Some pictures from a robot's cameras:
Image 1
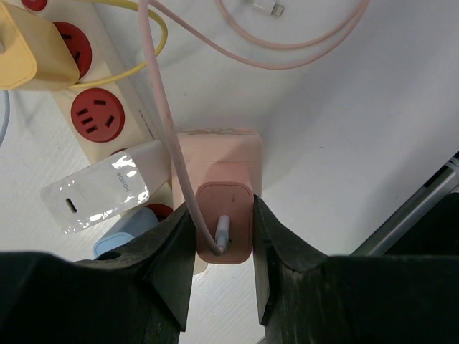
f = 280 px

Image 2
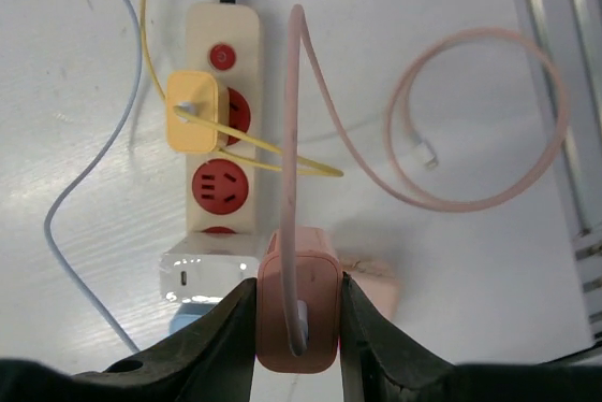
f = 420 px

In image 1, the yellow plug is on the left.
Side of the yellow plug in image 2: left.
